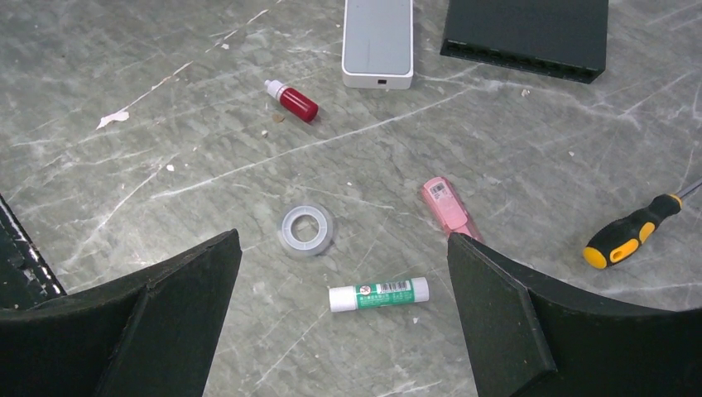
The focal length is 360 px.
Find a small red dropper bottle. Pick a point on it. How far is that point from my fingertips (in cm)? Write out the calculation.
Where the fingertips would meet: pixel (343, 242), depth ≈ 14.9 cm
Small red dropper bottle: pixel (295, 102), depth ≈ 33.9 cm
Ahead = object depth - fingertip depth = 33.9 - 14.9 = 19.0 cm
Right of the fingertips ≈ -5.2 cm
Down from the fingertips ≈ -10.7 cm
Total distance = √(ahead² + right² + down²) = √(19.0² + (-5.2)² + (-10.7)²) = 22.4 cm
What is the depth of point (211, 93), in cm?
36.3
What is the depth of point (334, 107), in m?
0.360
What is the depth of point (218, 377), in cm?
29.2
